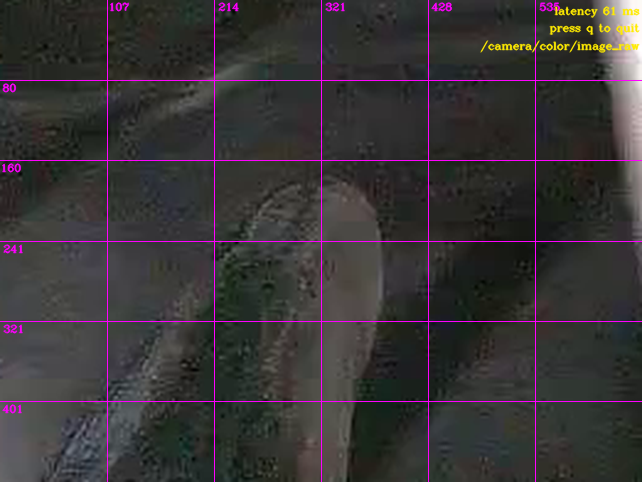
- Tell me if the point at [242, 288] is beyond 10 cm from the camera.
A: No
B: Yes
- A
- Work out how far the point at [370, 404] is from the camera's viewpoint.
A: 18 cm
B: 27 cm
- A
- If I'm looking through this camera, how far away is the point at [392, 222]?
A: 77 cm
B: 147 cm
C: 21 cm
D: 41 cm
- C
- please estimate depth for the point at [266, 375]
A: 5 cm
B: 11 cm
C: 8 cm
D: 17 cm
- C
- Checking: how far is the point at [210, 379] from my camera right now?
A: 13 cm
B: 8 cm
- B
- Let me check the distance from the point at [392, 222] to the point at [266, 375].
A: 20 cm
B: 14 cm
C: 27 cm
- B
